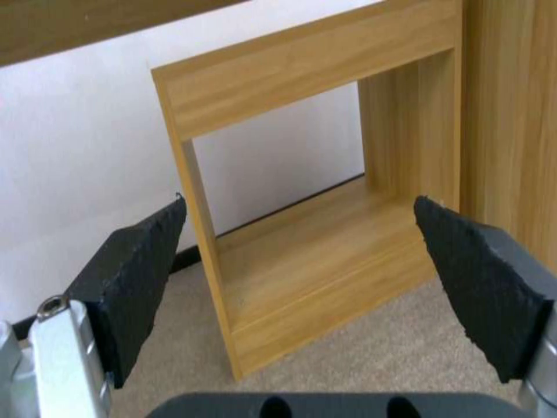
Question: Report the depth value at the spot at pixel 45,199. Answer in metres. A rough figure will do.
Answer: Close to 0.82 m.

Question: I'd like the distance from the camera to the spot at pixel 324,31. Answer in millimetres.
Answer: 470 mm, roughly.

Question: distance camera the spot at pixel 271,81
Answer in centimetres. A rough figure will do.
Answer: 46 cm from the camera.

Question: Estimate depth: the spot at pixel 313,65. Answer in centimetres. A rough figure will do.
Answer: About 48 cm from the camera.

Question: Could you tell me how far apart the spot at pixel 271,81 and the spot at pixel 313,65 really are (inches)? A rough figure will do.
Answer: About 3 in apart.

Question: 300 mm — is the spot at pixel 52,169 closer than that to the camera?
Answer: no

